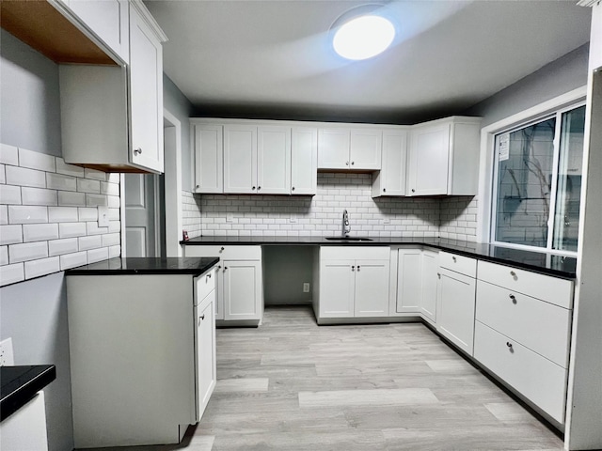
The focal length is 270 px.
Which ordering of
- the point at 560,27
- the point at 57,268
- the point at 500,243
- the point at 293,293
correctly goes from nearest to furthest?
the point at 57,268 < the point at 560,27 < the point at 500,243 < the point at 293,293

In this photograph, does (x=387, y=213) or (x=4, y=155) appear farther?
(x=387, y=213)

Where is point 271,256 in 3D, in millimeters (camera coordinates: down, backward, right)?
(383, -3410, -371)

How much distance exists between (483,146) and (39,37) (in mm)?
3430

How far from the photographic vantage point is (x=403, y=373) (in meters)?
2.03

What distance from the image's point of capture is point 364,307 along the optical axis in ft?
9.43

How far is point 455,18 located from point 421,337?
8.33ft

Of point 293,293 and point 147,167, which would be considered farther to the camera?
point 293,293

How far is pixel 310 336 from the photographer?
8.57ft

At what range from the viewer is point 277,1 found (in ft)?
4.96

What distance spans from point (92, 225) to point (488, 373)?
2792mm

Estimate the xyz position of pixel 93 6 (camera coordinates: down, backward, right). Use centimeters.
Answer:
(-84, -105, -80)

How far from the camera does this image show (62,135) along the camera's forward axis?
49.8 inches

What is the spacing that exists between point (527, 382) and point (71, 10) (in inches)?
112

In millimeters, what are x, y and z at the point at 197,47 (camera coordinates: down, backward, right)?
(-1270, -1938, -740)

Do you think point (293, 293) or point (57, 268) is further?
point (293, 293)

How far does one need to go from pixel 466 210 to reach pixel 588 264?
5.84ft

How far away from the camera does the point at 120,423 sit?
1.38m

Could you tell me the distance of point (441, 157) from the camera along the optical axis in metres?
2.94

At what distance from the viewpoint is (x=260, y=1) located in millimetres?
1516

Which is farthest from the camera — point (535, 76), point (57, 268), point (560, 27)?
point (535, 76)

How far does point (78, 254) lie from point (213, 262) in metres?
0.66

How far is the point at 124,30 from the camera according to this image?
1.24 m
